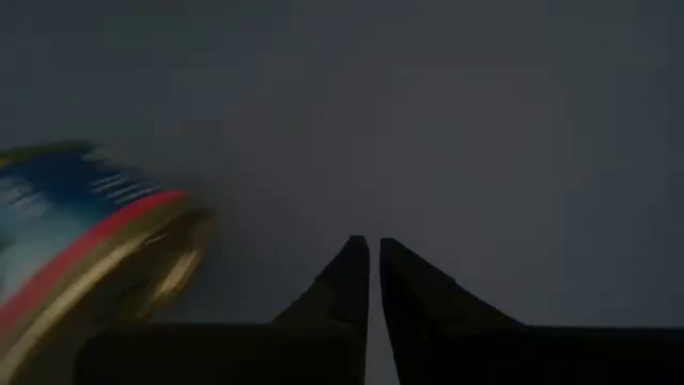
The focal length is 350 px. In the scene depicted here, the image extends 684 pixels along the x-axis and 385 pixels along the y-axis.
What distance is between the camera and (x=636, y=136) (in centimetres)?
21.7

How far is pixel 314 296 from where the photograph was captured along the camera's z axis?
0.068m

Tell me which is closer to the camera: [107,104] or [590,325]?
[107,104]

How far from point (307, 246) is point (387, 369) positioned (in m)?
0.074

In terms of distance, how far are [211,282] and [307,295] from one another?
0.349 ft

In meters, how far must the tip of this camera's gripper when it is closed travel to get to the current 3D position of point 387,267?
0.017

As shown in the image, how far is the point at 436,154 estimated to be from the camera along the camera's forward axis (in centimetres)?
18.7

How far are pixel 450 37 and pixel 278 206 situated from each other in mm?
135

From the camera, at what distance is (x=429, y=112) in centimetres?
18.8

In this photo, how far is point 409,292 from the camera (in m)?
0.074

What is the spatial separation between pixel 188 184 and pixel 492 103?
16.8 cm

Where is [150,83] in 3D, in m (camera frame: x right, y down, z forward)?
(-0.090, -0.052, 0.160)

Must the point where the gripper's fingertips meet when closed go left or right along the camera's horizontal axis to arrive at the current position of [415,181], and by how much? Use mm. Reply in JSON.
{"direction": "right", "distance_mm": 28}

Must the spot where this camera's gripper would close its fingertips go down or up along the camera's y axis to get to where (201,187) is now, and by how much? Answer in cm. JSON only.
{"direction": "up", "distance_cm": 2.3}

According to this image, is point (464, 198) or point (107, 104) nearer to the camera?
point (107, 104)

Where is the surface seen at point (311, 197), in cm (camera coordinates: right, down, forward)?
(-1.6, 0.1, 17.1)

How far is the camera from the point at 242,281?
0.162 m

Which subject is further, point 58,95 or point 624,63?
point 624,63

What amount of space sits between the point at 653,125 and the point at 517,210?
0.117 m

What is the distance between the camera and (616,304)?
0.204 metres

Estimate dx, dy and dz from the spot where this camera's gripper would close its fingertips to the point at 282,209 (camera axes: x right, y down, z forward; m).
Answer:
(-0.040, -0.013, 0.059)

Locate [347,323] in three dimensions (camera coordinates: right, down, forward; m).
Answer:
(0.001, 0.021, 0.058)

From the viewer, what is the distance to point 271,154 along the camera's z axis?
0.169 m

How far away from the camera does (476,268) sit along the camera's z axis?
187mm

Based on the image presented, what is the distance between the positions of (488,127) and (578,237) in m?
0.085
